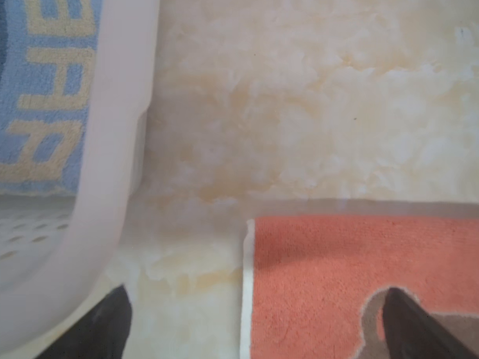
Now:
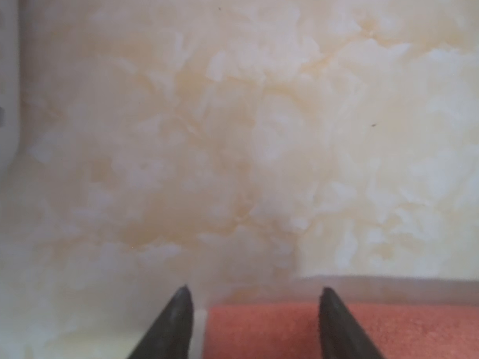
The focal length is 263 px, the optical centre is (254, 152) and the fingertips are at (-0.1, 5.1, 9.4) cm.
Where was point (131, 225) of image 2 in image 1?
[205, 187]
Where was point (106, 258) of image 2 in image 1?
[189, 207]
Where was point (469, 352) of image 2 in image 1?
[424, 237]
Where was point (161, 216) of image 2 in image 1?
[223, 180]
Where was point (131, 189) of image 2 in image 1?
[204, 164]
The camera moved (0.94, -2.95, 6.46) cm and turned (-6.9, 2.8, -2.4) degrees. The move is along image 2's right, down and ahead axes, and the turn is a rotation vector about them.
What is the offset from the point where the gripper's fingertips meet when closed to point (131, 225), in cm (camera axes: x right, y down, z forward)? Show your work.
Same point in image 1: (205, 187)
Lens distortion: small
Corrected for the turn = (205, 187) rotated by (6.9, -2.8, 2.4) degrees = (191, 153)
Parallax in y = 153 - 225 = -72 px
Pixels from centre = 153 - 152 = 1 px
Depth = (focal length * move down - pixels from centre * move ahead) / parallax = (263 * (-2.95) - 1 * 6.46) / (-72) = (-775.85 - 6.46) / (-72) = -782.31 / (-72) = 10.9 cm
Right of the camera: about -5.1 cm
Down from the camera: about 2.8 cm
Offset = (right, down, depth) - fingertips = (-5.1, 2.8, 10.9) - (-0.1, 5.1, 9.4) = (-5.0, -2.3, 1.5) cm
Between the fingers? no
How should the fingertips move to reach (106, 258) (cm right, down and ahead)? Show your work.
Same point in image 1: (189, 207)
Lens distortion: small
Corrected for the turn = (189, 207) rotated by (6.9, -2.8, 2.4) degrees = (175, 172)
Parallax in y = 172 - 258 = -86 px
Pixels from centre = 172 - 152 = 20 px
Depth = (focal length * move down - pixels from centre * move ahead) / parallax = (263 * (-2.95) - 20 * 6.46) / (-86) = (-775.85 - 129.2) / (-86) = -905.05 / (-86) = 10.5 cm
Right of the camera: about -5.9 cm
Down from the camera: about 3.9 cm
Offset = (right, down, depth) - fingertips = (-5.9, 3.9, 10.5) - (-0.1, 5.1, 9.4) = (-5.8, -1.2, 1.1) cm
Between the fingers? no
